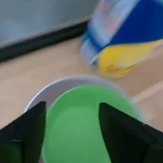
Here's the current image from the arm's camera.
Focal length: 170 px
the green bowl at column 88, row 122–pixel column 145, row 21 distance:
12.8cm
pixel column 86, row 110 camera depth:
19.2cm
pixel column 3, row 141 distance to camera:
5.4cm
estimated depth of pixel column 43, row 11:
31.0cm
less depth (the green bowl at column 88, row 122 vs pixel column 13, row 42):
the green bowl at column 88, row 122
